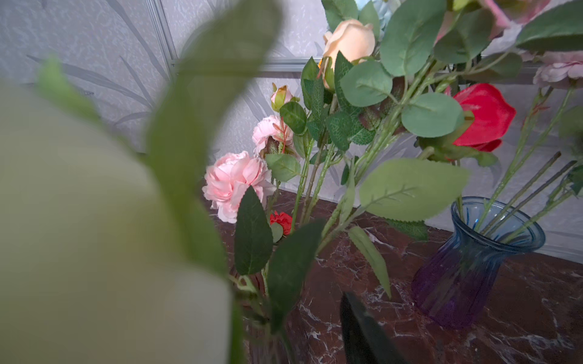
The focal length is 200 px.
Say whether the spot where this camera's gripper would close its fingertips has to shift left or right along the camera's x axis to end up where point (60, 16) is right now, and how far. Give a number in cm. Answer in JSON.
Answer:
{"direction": "left", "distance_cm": 52.4}

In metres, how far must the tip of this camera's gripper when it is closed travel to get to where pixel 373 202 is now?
0.097

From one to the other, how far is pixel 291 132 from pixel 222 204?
114 millimetres

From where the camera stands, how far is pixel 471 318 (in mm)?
364

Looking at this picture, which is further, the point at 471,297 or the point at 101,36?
the point at 101,36

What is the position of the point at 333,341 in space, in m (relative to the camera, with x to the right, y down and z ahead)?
(0.092, 0.275, 0.381)

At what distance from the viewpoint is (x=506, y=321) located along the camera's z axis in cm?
38.7

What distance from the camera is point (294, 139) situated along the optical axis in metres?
0.256

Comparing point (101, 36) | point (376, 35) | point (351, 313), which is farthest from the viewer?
point (101, 36)

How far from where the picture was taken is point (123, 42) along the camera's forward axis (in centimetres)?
59.8

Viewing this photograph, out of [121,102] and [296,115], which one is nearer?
[296,115]

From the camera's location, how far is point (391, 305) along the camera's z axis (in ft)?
1.385

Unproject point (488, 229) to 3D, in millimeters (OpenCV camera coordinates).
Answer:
(324, 68, 324)

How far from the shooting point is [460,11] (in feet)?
0.410

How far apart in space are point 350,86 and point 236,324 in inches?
6.24

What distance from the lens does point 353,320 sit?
0.075m

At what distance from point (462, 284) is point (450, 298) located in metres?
0.038

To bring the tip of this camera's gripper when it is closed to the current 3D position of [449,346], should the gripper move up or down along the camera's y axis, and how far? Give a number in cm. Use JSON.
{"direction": "down", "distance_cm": 22.0}

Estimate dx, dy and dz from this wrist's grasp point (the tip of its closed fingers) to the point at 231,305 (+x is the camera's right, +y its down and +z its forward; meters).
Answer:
(-0.022, 0.000, -0.005)

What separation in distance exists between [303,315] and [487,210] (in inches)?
14.44

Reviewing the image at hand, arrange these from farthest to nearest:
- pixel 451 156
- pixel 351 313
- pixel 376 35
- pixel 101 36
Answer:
pixel 101 36
pixel 376 35
pixel 451 156
pixel 351 313

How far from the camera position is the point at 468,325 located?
385 millimetres

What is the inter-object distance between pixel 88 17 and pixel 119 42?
2.88 inches

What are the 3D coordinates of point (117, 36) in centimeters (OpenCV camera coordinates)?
(-47.2, -39.2, 58.3)

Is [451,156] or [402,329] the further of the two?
[402,329]

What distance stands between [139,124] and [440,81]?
2.634 ft

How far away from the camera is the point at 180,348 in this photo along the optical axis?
2.43 inches
